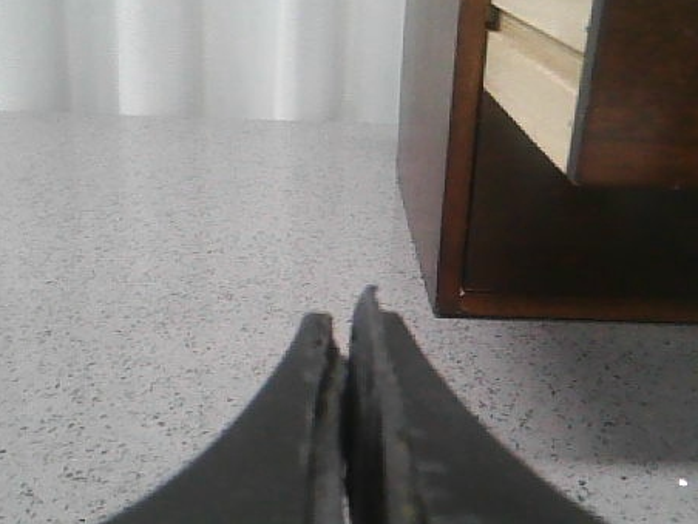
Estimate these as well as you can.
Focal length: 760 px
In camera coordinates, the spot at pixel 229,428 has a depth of 3 in.
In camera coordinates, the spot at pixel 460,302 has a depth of 15 in.
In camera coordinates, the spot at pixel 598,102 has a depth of 8 in.
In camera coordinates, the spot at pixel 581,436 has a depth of 12 in.
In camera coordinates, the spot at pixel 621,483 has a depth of 11 in.
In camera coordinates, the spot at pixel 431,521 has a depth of 3 in.
